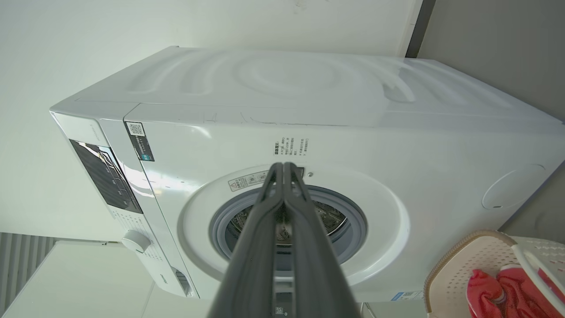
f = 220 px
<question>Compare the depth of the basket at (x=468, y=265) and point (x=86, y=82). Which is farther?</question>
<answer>Point (x=86, y=82) is farther.</answer>
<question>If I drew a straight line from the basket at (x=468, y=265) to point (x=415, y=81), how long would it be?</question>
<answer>42.7 centimeters or so.</answer>
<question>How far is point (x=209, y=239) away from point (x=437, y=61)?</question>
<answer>86.7 centimeters</answer>
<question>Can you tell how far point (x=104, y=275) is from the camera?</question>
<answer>Estimated at 124.5 centimeters.</answer>
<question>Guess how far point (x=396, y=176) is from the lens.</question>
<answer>Approximately 34.6 centimeters.</answer>
